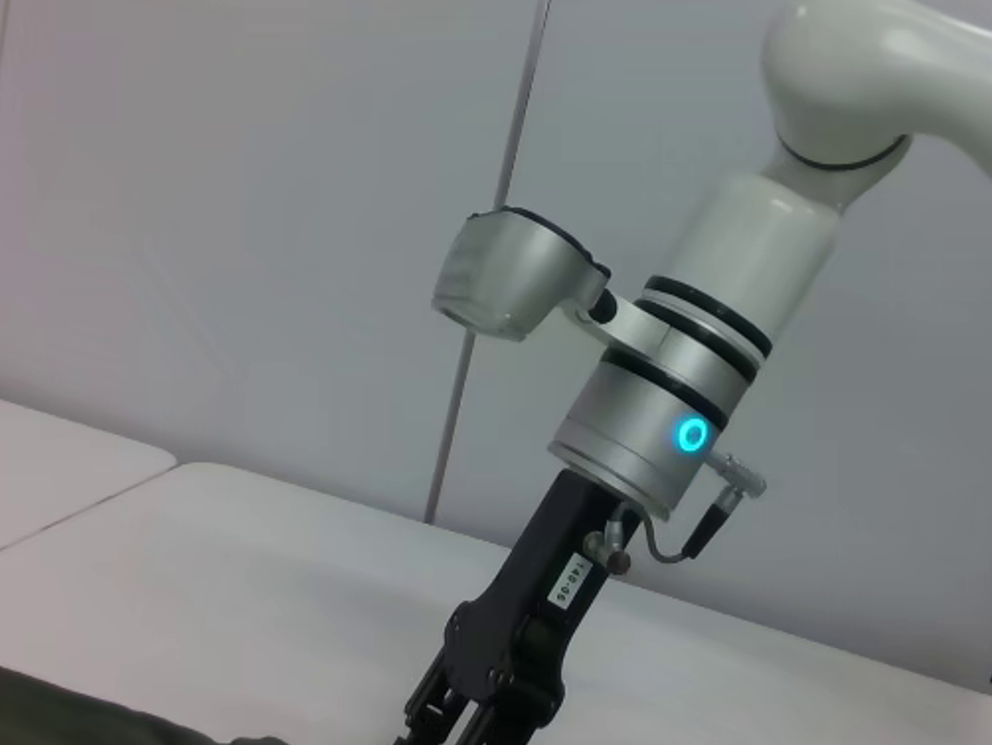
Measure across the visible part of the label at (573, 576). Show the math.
Physical span ≈ 2.1 cm
Opposite edges: (556, 605), (584, 558)
Span in the image = sqrt((584 - 556)^2 + (605 - 558)^2) = 55 px
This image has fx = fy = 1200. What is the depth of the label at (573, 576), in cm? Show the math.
Distance = focal length * physical span / span in the image = 1200 * 2.1 / 55 = 45.8 cm
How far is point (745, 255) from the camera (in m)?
0.467
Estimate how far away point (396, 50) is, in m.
0.771
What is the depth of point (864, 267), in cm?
74.3
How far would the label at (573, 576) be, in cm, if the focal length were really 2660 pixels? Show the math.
Distance = focal length * physical span / span in the image = 2660 * 2.1 / 55 = 101.6 cm
